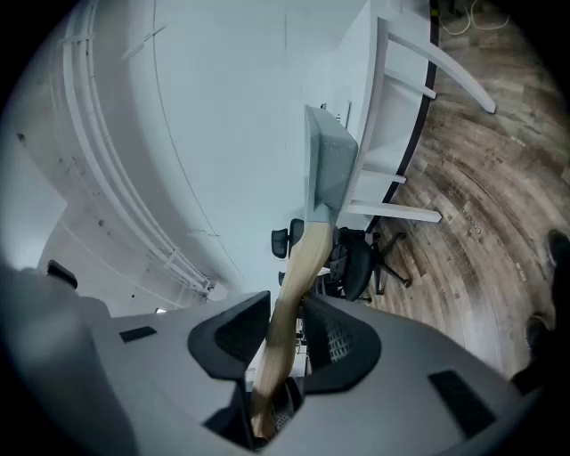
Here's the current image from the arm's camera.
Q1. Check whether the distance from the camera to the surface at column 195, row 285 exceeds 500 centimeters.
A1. no

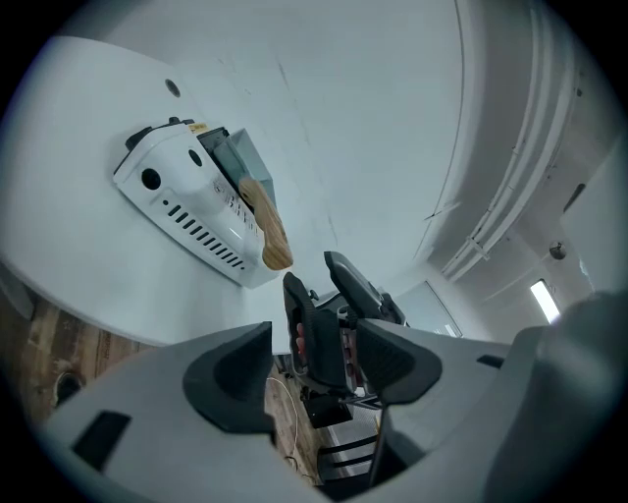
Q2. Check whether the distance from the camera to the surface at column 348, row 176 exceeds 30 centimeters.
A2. yes

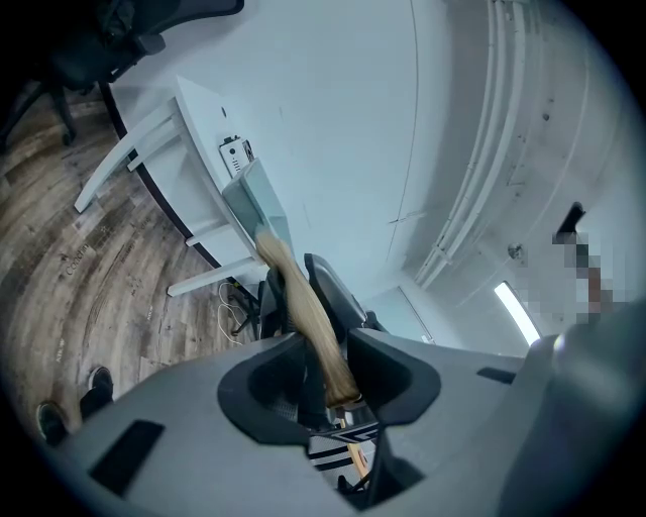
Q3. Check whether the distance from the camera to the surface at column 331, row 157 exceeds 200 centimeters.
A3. no

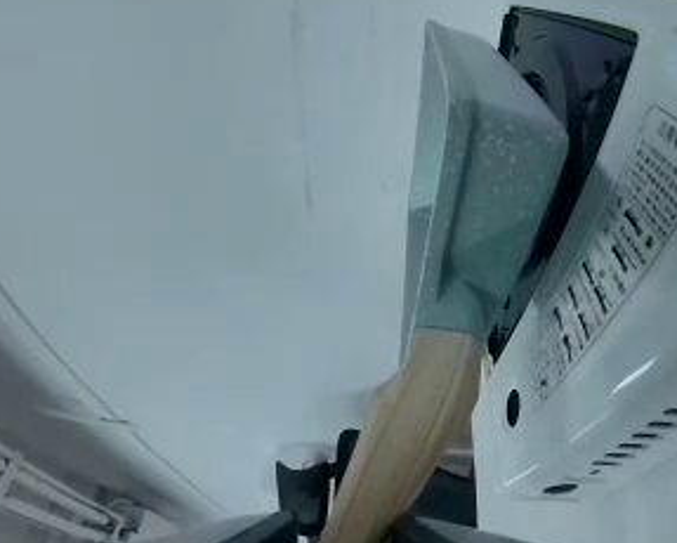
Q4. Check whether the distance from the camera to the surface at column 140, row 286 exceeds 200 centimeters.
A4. no

